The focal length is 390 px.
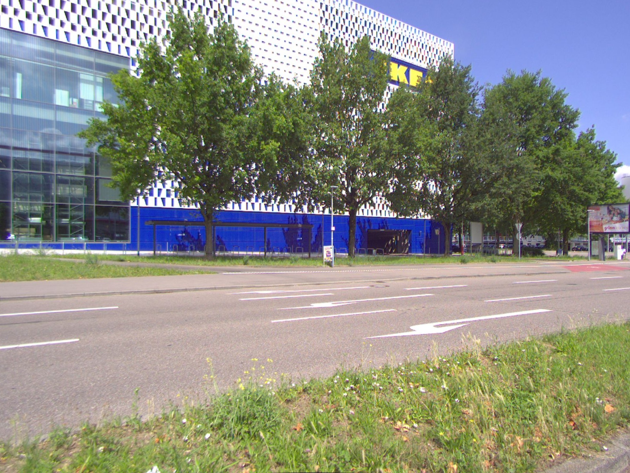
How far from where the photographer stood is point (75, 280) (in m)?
13.9

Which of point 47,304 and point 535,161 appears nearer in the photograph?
point 47,304

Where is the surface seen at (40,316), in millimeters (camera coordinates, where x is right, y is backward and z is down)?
(-5560, -7861, 1562)

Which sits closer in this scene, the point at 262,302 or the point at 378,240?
the point at 262,302

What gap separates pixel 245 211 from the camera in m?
38.9

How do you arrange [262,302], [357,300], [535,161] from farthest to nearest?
[535,161]
[357,300]
[262,302]

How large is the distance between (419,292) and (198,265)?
12.8m

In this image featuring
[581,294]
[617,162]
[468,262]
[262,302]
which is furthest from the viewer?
[617,162]

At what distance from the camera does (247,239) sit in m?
39.0

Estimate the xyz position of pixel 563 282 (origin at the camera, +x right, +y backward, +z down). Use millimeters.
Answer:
(9399, -14618, 1689)

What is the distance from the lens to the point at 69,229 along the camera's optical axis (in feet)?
101

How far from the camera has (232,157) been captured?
2082cm

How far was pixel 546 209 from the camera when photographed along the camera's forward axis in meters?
47.0

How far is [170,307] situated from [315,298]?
363cm

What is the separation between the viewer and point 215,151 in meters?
21.9

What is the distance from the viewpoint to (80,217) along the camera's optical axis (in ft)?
103

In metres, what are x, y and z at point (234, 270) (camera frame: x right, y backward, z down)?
(-3.91, -18.76, 1.57)

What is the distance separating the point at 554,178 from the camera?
3905 centimetres

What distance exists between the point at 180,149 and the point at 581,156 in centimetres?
4576

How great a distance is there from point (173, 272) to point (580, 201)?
4341 cm

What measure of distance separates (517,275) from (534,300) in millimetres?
10413

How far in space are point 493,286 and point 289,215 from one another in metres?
30.0

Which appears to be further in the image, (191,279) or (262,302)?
(191,279)
